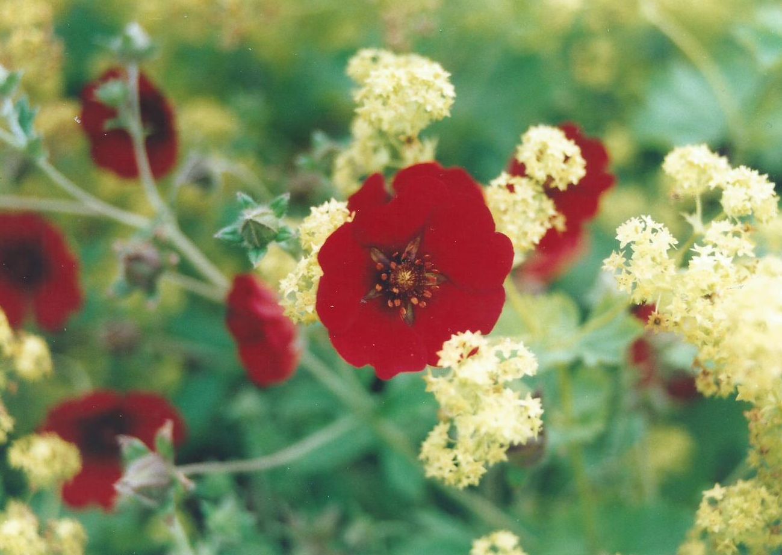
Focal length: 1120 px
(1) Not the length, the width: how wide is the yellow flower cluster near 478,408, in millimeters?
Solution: About 17 millimeters.
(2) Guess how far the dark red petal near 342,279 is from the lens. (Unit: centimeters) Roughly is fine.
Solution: It's 16 centimeters away.
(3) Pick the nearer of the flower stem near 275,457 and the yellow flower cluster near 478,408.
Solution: The yellow flower cluster sits closer.
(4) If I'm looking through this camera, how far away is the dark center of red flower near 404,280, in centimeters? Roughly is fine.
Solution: Depth: 18 centimeters.
